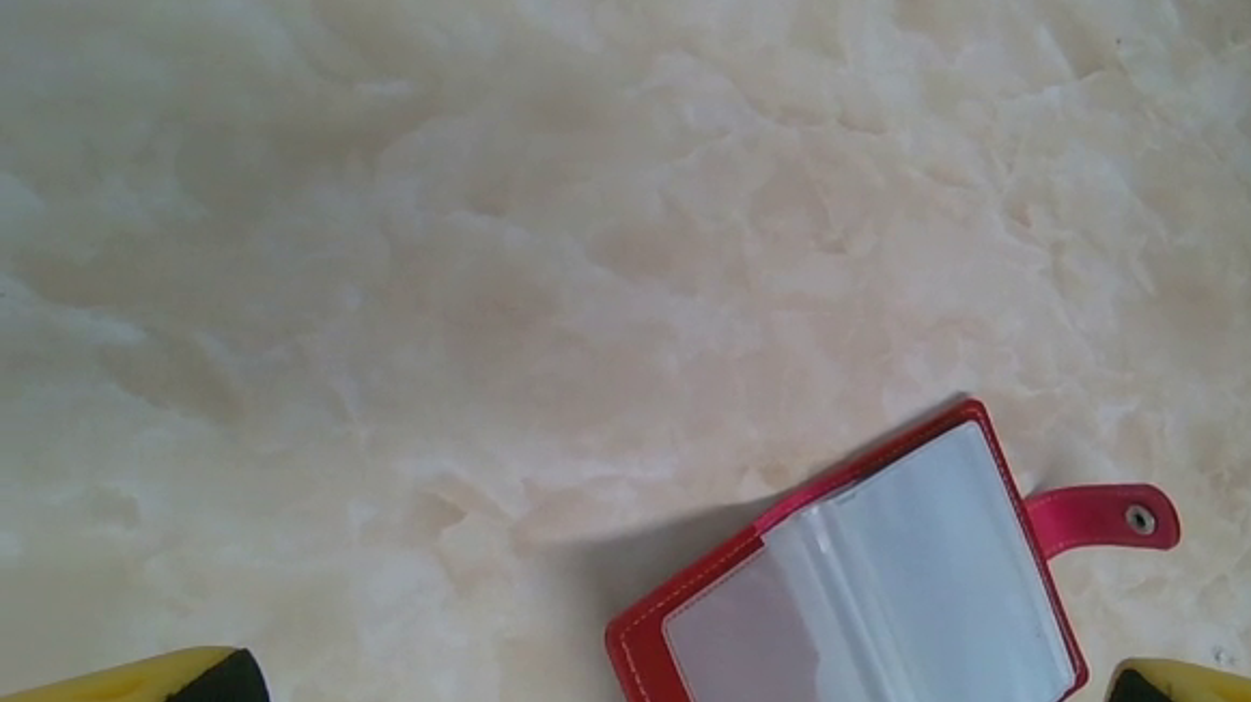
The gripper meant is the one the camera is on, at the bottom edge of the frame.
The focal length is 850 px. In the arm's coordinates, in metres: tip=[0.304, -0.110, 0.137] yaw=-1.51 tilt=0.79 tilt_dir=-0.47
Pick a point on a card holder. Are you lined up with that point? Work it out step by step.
Card holder: at (862, 638)
Going straight down, the gripper lands at: (444, 620)
Offset right in the picture ≈ 0.116 m
Offset up in the picture ≈ -0.007 m
Picture right, in the arm's axes = (cos(yaw), sin(yaw)) = (cos(-1.51), sin(-1.51)) = (0.061, -0.998)
Picture up, in the arm's axes = (-sin(yaw), cos(yaw)) = (0.998, 0.061)
Move = offset right * picture right + offset up * picture up = 0.116 * (0.061, -0.998) + (-0.007) * (0.998, 0.061) = (0.000, -0.116) m
Target = tip + move = (0.304, -0.110) + (0.000, -0.116) = (0.304, -0.226) m
Length of the move = sqrt(0.000^2 + (-0.116)^2) = 0.116 m
Lined up (within 0.02 m)? 0.116 >= 0.02, so no
